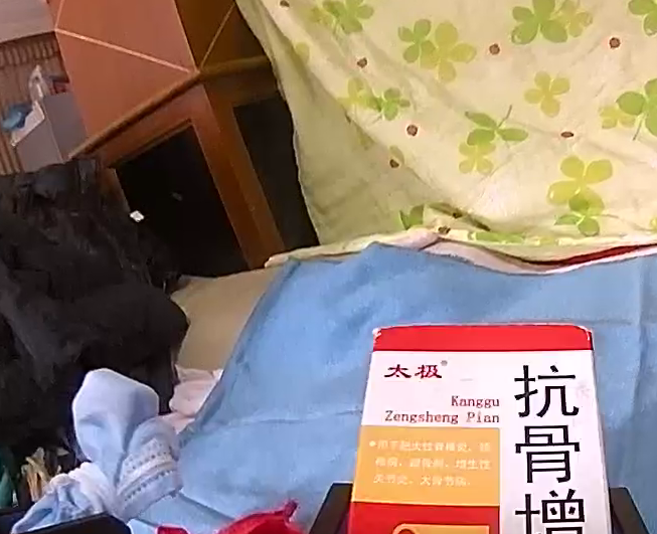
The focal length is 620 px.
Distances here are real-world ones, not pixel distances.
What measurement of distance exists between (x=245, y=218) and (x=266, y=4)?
0.41 m

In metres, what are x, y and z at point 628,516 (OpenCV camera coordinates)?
(0.048, 0.041, 0.087)

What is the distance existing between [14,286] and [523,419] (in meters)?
0.73

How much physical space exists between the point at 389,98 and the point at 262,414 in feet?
1.88

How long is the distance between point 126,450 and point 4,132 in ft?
15.49

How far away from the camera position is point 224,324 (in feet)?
3.00

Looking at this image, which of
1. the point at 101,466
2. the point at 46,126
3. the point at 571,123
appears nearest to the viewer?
the point at 101,466

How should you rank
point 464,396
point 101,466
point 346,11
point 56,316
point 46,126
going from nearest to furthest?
point 464,396, point 101,466, point 56,316, point 346,11, point 46,126

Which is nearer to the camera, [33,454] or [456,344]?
[456,344]

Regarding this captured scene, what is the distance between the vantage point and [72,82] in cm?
126.0

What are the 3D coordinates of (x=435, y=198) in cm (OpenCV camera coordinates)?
(17.2, -11.2, 99.9)

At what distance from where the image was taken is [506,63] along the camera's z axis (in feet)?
3.08

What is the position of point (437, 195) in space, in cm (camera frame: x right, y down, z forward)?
(17.0, -11.4, 97.2)

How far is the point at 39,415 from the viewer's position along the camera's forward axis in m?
0.72

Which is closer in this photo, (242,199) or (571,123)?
(571,123)

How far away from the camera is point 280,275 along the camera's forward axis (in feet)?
2.87

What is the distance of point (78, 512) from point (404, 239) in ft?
2.22

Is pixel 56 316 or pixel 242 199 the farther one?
pixel 242 199

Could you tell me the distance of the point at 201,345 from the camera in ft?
3.00

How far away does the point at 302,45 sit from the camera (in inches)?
41.69

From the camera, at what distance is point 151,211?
1265mm

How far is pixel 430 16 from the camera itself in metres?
0.99

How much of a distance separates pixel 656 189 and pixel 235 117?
74.6cm
